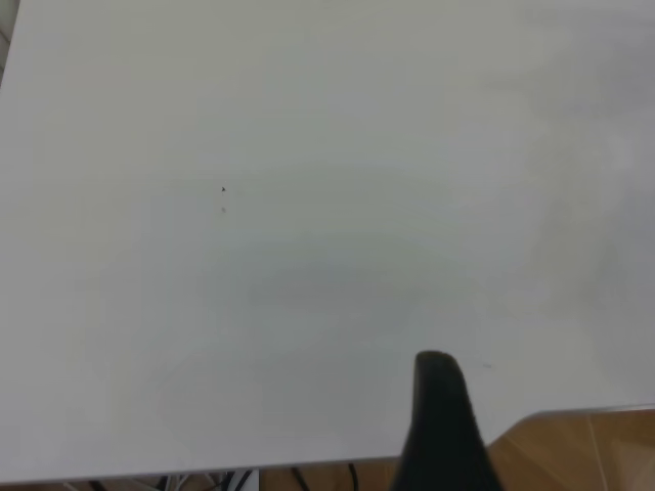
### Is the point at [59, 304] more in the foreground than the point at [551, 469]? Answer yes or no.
yes

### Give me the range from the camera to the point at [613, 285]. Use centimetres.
48.2 centimeters

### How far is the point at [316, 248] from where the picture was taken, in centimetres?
50.4 centimeters

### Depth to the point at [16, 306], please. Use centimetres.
49.0 centimeters

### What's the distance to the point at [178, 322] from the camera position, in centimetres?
47.9 centimeters

